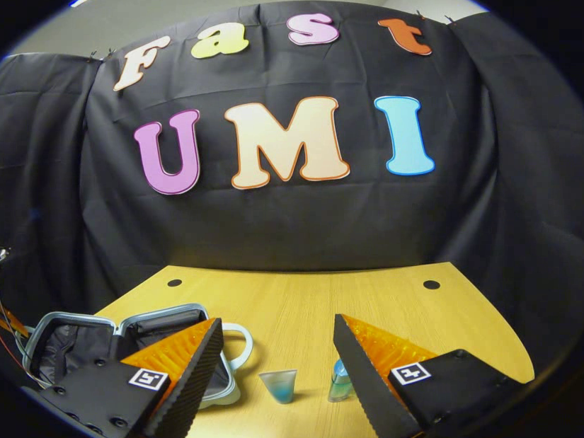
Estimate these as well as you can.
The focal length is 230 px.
Comparing how far the small blue-tinted cup seen at column 279, row 385 and the open suitcase seen at column 134, row 329 are from the camera, the nearer is the small blue-tinted cup.
Pixel column 338, row 185 has a depth from the camera of 66 centimetres.
Looking through the camera, pixel column 226, row 124 is about 65 centimetres away.
The camera is separated from the blue bottle seen at column 340, row 385 by 21 centimetres.
The camera sees pixel column 155, row 234 at a depth of 75 centimetres.
In camera coordinates, the table seen at column 304, row 301 has a depth of 58 centimetres.
The actual distance between pixel column 226, row 124 and the table seen at column 304, row 301 is close to 65 centimetres.
